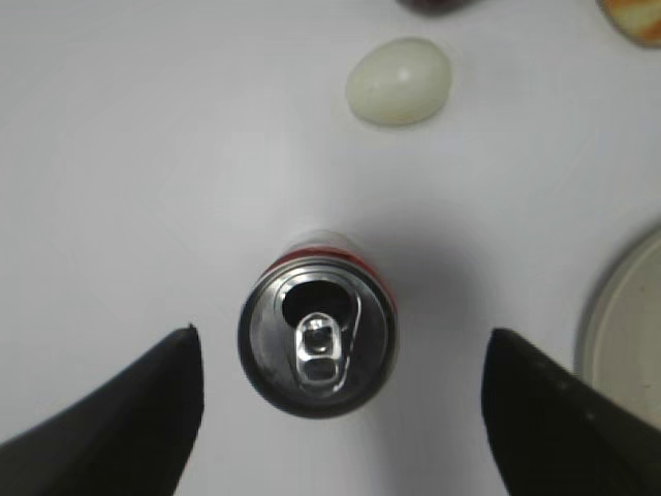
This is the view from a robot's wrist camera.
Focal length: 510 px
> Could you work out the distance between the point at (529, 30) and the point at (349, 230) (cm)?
My estimate is 16.2 centimeters.
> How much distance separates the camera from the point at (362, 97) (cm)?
Approximately 28.2 centimeters.
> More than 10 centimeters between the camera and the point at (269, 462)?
yes
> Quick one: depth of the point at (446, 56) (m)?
Roughly 0.278 meters from the viewpoint.
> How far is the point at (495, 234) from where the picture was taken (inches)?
Depth: 12.2 inches.
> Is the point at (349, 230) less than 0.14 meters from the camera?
no
